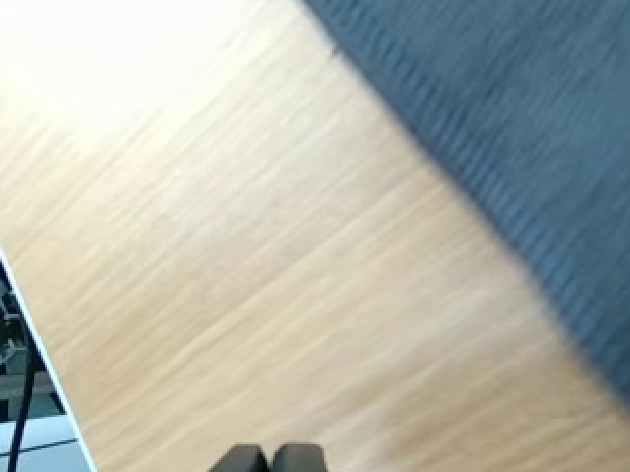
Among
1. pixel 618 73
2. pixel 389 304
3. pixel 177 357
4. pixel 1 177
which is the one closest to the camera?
pixel 618 73

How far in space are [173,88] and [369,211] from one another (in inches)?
2.18

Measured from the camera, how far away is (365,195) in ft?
0.49

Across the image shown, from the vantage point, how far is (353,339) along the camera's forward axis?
0.15 meters

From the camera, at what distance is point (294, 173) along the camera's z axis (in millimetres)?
158

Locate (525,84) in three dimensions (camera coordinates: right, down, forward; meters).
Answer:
(0.036, -0.026, 0.132)

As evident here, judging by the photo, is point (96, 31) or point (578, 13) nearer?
point (578, 13)

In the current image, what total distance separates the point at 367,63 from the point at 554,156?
4.2 centimetres

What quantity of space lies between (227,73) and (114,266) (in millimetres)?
50

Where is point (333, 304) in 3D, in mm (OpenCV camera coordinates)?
(4, 13, 151)

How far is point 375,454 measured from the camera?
0.473 ft

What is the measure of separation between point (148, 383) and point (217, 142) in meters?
0.05

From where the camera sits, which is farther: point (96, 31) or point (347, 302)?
point (96, 31)

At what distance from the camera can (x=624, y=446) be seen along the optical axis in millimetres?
123

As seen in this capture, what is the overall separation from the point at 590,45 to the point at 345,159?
0.163 feet

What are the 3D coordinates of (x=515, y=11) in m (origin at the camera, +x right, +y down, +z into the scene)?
(0.035, -0.039, 0.134)

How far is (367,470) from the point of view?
0.475ft

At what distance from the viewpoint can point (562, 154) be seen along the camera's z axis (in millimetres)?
128

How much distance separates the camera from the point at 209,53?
171 millimetres

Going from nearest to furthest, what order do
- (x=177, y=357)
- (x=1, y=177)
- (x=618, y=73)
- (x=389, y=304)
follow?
(x=618, y=73) < (x=389, y=304) < (x=177, y=357) < (x=1, y=177)

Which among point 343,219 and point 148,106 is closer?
point 343,219

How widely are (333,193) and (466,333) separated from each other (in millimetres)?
38

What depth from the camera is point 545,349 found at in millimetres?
131
